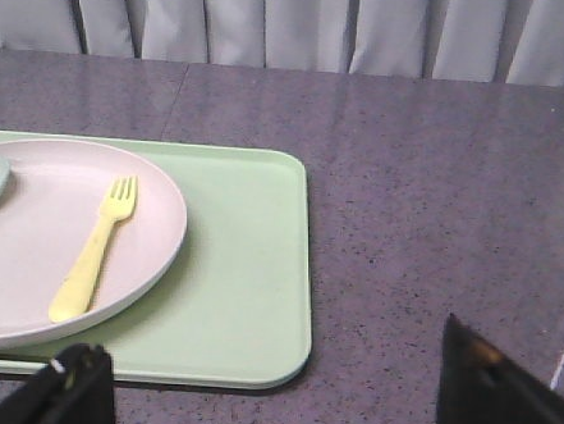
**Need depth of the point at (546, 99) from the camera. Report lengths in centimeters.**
73.1

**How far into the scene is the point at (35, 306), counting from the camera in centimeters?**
39.7

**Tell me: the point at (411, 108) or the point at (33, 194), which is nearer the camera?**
point at (33, 194)

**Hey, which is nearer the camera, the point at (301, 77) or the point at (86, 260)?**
point at (86, 260)

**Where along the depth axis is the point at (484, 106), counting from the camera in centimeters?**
70.4

